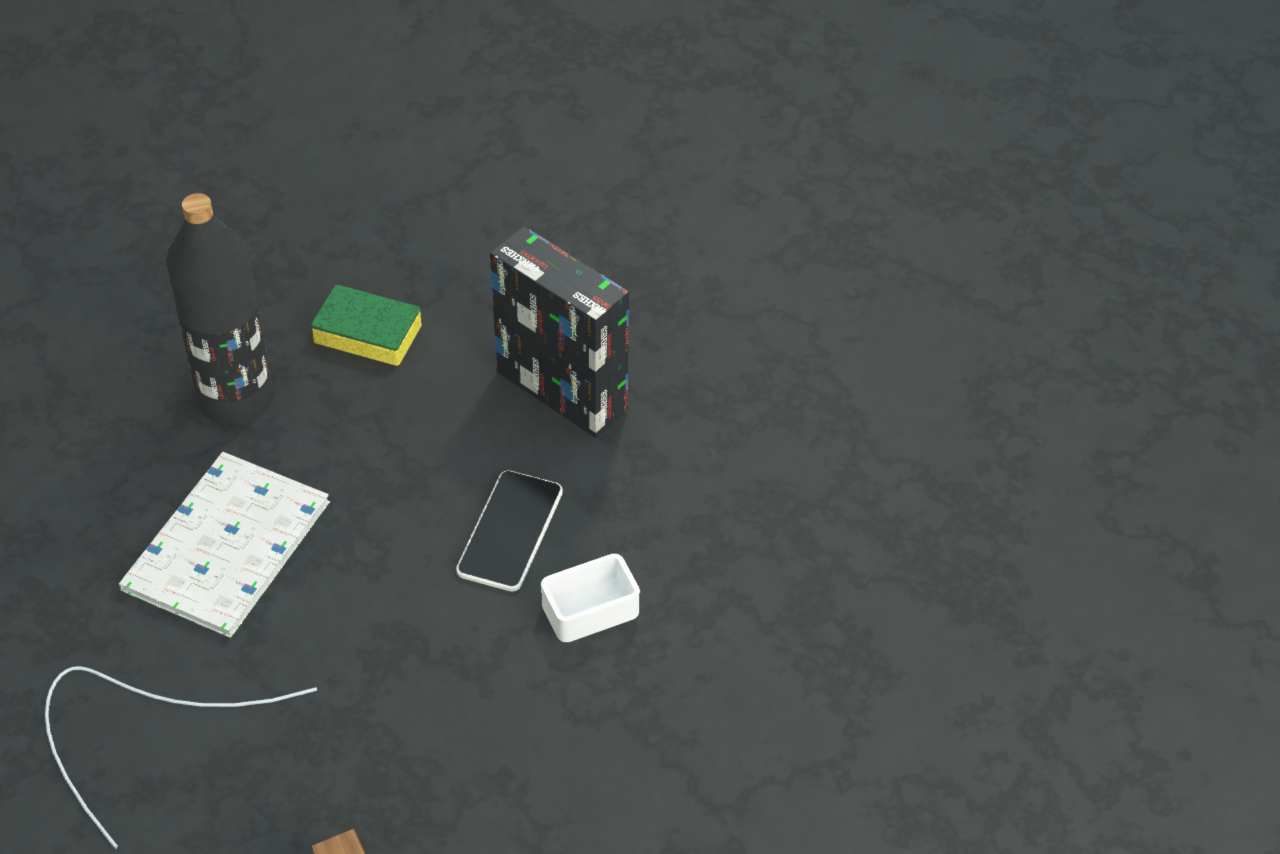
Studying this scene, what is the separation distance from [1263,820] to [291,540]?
1.061 metres

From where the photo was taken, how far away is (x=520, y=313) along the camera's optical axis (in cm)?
238.0

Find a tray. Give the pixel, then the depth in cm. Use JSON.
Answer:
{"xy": [590, 597], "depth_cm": 228.9}

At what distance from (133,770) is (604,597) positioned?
52.2 centimetres

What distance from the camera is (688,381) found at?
8.183ft

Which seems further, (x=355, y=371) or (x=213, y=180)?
(x=213, y=180)

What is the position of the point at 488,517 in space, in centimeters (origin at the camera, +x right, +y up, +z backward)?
(-16.8, -10.0, -235.1)

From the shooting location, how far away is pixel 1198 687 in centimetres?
222.9

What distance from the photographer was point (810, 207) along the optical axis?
105.69 inches

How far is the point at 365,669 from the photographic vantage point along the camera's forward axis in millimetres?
2230

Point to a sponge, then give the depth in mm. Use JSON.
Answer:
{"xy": [366, 324], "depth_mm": 2501}

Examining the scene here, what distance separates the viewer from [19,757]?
2.156 meters

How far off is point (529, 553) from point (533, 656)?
0.130 metres

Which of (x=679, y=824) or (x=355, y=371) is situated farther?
(x=355, y=371)

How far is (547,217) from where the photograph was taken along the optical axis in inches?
104.99

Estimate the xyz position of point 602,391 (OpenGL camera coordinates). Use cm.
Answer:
(-4.2, 4.0, -238.6)

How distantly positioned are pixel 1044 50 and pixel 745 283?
2.009 feet

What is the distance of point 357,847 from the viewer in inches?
80.16

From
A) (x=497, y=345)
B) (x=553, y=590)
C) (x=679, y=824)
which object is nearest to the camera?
(x=679, y=824)
